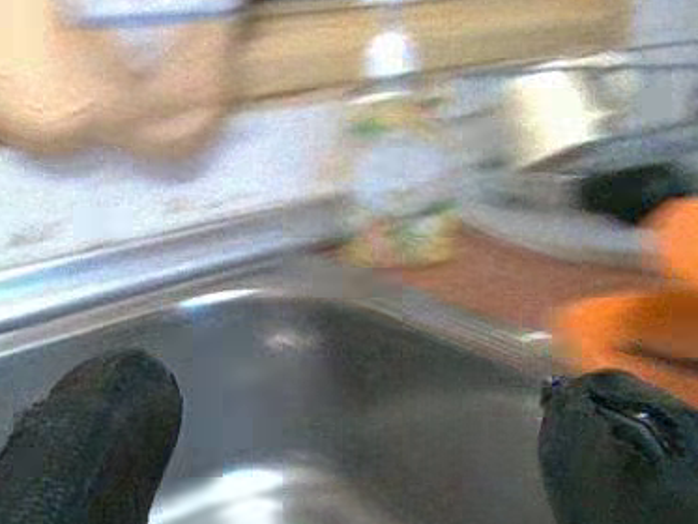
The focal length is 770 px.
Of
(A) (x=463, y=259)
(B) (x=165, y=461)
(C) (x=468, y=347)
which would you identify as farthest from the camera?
(A) (x=463, y=259)

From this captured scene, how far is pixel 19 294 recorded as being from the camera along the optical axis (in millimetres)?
477

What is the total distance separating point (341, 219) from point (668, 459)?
1.539 ft

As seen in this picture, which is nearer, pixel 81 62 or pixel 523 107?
pixel 81 62

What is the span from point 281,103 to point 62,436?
1.781ft

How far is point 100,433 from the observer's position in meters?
0.074

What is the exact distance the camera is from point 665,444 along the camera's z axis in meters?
0.077

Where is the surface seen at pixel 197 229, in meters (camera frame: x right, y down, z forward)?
(-0.114, -0.023, 0.561)

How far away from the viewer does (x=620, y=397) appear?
0.086 meters

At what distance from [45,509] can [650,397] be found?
64 millimetres

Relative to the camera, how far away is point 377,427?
1.564ft

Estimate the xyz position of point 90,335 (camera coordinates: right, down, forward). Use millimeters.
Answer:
(-160, 46, 451)

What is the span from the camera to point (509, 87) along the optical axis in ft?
2.022

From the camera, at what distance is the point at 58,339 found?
44.2cm

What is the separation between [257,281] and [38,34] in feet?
0.685

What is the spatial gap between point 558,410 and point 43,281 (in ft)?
1.494

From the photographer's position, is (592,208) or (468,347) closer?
(468,347)

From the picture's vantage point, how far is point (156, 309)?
0.476m

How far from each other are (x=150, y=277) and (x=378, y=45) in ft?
0.715

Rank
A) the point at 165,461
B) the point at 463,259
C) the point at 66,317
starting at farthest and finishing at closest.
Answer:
the point at 463,259 → the point at 66,317 → the point at 165,461

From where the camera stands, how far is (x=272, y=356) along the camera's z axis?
19.53 inches

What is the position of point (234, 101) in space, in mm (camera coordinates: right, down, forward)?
(-88, -119, 576)

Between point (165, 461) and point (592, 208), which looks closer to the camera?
point (165, 461)
